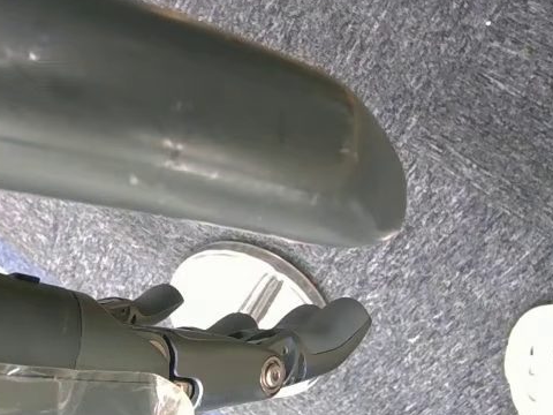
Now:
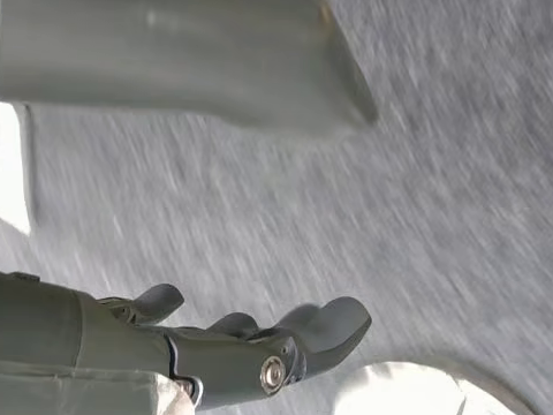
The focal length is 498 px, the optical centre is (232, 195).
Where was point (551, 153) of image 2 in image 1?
[387, 98]
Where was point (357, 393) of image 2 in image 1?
[191, 262]
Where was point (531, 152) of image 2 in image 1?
[373, 93]
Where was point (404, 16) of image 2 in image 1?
out of view
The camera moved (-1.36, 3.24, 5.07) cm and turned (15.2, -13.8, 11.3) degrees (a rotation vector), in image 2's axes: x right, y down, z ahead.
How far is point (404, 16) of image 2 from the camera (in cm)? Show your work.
In image 1: out of view, so can't triangulate
Depth by eye: about 57.9 cm
